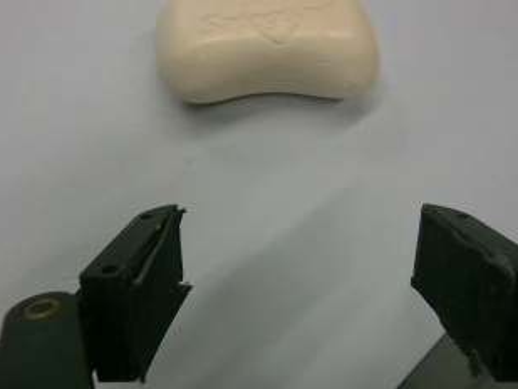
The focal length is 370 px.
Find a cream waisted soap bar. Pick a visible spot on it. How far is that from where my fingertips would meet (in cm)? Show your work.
Where the fingertips would meet: pixel (301, 225), depth ~ 11.4 cm
Cream waisted soap bar: pixel (242, 47), depth ~ 14.0 cm
Ahead = object depth - fingertip depth = 14.0 - 11.4 = 2.6 cm
Right of the fingertips ~ -2.0 cm
Down from the fingertips ~ -6.7 cm
Straight-line distance = sqrt(ahead**2 + right**2 + down**2) = sqrt(2.6**2 + (-2.0)**2 + (-6.7)**2) = 7.5 cm
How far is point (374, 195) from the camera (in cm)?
15.2
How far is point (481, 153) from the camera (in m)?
0.166
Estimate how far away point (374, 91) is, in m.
0.174
